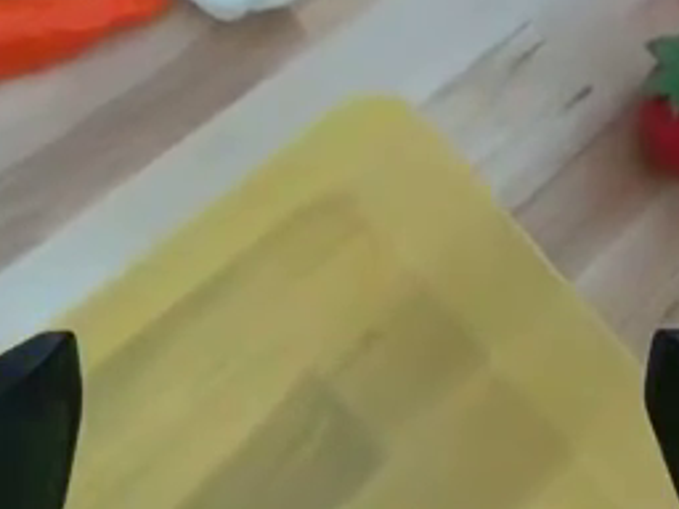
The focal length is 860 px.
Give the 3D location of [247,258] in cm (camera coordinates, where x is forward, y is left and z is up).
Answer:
(30.0, 3.3, -0.1)

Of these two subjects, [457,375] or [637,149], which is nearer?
[457,375]

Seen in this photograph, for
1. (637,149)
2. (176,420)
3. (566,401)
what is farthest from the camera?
(637,149)

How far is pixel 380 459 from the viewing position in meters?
0.29

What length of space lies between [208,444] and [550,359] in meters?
0.13

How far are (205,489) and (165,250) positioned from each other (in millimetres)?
80

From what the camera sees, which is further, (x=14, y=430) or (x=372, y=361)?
(x=372, y=361)

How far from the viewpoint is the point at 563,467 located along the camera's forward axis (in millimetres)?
309

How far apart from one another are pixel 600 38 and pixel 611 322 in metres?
0.12

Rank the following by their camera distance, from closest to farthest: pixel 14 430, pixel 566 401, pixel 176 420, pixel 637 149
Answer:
pixel 14 430
pixel 176 420
pixel 566 401
pixel 637 149

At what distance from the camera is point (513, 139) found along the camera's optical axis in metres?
0.34

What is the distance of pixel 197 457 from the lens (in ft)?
0.92

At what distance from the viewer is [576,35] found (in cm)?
35.7

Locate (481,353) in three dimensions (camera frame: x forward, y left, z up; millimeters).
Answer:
(312, -50, -35)

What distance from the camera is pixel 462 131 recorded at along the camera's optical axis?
33.3cm

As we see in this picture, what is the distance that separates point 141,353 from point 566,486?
0.15 m

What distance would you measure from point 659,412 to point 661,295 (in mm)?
243

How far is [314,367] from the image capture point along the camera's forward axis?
0.30 meters

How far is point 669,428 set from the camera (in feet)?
0.34

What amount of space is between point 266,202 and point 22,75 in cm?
9.8

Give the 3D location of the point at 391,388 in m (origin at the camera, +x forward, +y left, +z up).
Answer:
(0.301, -0.017, -0.046)

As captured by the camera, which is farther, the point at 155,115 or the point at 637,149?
the point at 637,149

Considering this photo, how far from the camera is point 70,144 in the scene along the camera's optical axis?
295mm
